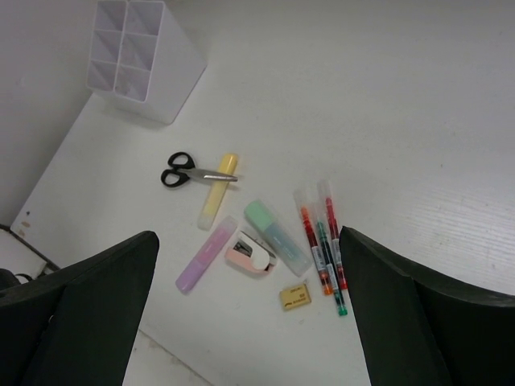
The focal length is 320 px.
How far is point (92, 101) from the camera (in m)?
0.71
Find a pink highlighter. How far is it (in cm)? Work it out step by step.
Pixel: (226, 228)
Edges: (180, 289), (233, 219)
Apparent size = sqrt((233 - 180)**2 + (289 - 219)**2) = 88 px
Real size ~ 12.2 cm
Depth = focal length * real size / apparent size = 320 * 12.2 / 88 = 44.4 cm
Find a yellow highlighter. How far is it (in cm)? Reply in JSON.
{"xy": [229, 161], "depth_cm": 47.9}
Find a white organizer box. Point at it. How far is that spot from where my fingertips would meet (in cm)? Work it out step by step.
Where the fingertips would meet: at (247, 236), depth ~ 14.9 cm
White organizer box: at (156, 55), depth ~ 50.4 cm
Ahead = object depth - fingertip depth = 50.4 - 14.9 = 35.5 cm
Right of the fingertips ~ -15.8 cm
Down from the fingertips ~ -24.2 cm
Total distance = sqrt(ahead**2 + right**2 + down**2) = sqrt(35.5**2 + (-15.8)**2 + (-24.2)**2) = 45.8 cm
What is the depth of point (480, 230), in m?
0.33
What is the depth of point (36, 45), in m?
0.64
